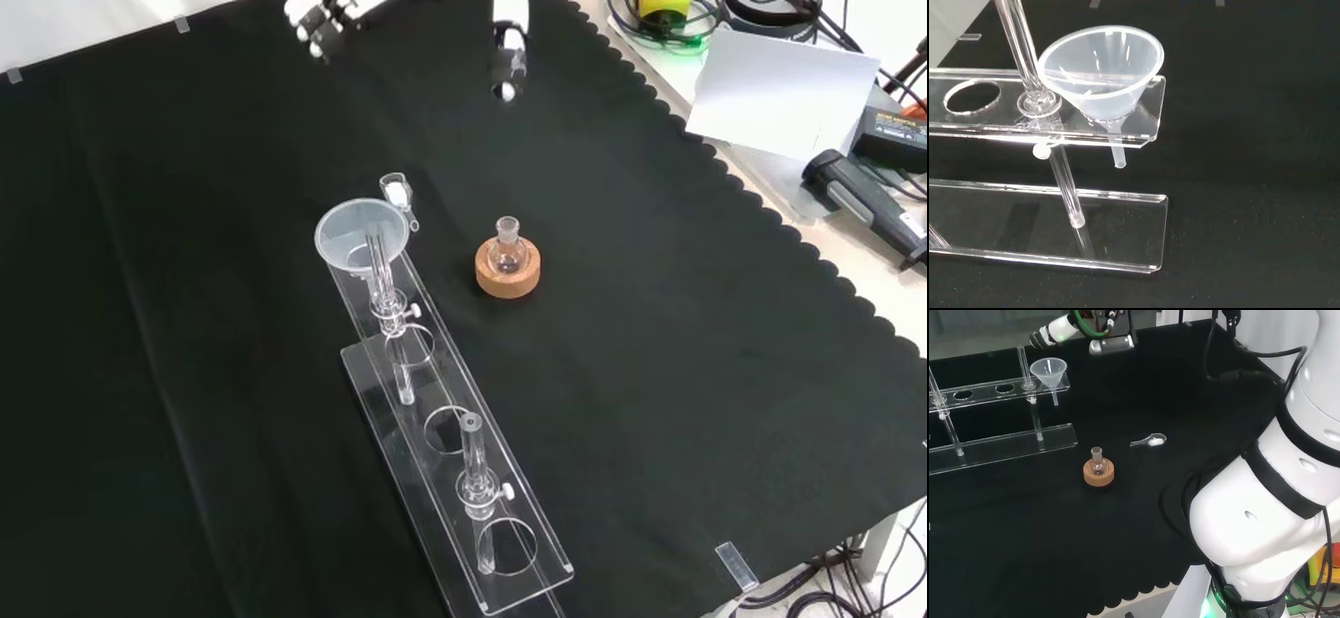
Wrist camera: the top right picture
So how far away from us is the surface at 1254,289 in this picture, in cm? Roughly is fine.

39

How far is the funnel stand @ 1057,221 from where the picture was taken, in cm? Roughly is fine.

45

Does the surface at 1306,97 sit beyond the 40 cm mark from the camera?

Yes.

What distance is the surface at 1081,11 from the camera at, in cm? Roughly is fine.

82

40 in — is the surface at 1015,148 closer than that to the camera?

Yes.

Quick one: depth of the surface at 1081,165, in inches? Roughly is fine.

20

